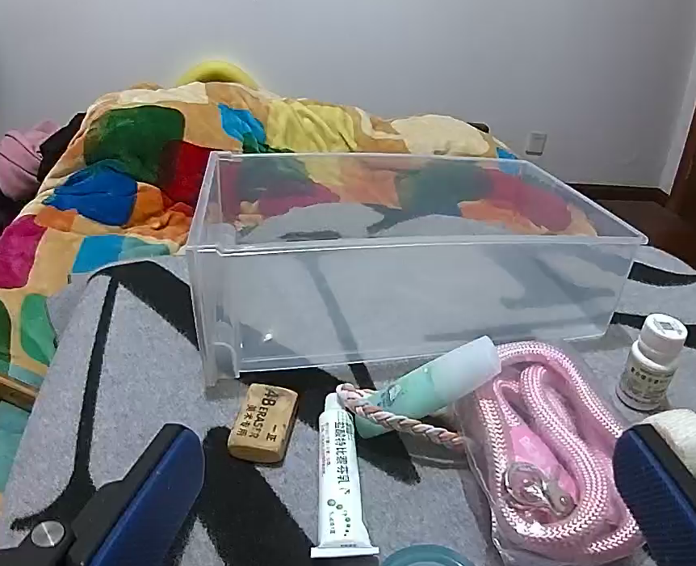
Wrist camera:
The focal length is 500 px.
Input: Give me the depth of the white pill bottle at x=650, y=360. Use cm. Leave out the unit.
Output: 22.1
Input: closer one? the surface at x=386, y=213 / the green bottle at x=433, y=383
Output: green bottle at x=433, y=383
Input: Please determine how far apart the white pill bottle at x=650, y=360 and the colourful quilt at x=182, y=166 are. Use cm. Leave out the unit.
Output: 66.6
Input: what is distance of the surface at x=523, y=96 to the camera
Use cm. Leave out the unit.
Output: 185.5
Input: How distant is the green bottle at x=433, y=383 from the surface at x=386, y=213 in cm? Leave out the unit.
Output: 20.4
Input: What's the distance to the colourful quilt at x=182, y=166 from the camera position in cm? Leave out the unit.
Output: 70.3
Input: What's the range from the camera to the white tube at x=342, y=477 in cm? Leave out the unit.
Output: 18.5
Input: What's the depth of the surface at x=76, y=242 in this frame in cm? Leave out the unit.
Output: 54.6
